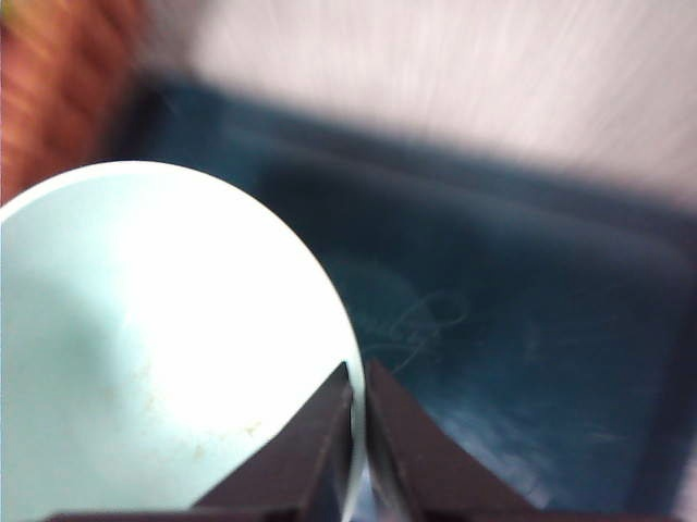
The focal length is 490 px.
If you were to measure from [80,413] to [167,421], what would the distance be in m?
0.027

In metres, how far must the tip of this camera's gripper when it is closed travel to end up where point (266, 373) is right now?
0.059

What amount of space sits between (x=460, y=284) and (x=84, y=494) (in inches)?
5.75

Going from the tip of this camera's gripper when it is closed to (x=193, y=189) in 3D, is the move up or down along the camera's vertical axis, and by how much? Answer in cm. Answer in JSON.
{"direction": "up", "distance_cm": 4.8}

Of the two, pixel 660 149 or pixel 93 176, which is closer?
pixel 93 176

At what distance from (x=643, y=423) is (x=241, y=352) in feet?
0.473

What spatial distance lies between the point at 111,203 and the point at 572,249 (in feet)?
0.520

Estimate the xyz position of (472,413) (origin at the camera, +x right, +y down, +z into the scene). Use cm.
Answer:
(4.4, 5.9, 18.8)

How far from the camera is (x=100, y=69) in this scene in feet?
0.735

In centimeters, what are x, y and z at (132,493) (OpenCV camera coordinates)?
(-7.1, 7.4, 15.7)

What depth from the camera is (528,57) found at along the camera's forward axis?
201 millimetres

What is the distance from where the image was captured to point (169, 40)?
24.3cm

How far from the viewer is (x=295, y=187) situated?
0.218 m

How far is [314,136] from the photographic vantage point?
21.8 cm

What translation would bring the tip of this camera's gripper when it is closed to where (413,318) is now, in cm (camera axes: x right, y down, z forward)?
(2.2, -0.6, 7.5)

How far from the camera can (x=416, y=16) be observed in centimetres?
21.4

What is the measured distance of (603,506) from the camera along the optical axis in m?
0.174

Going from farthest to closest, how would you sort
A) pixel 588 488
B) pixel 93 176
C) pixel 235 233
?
pixel 588 488
pixel 235 233
pixel 93 176

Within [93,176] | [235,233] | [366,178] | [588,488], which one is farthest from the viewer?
[366,178]

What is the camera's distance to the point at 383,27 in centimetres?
21.8

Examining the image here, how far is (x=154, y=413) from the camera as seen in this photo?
0.172 metres

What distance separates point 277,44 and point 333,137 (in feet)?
0.184

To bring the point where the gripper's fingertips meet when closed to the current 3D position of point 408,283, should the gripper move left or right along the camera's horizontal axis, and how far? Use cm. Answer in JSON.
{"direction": "right", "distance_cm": 2.0}

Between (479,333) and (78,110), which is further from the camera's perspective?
(78,110)

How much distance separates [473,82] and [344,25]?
6.5cm

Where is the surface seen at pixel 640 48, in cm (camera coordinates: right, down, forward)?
(11.0, -8.2, 19.2)

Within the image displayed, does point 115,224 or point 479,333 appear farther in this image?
point 479,333
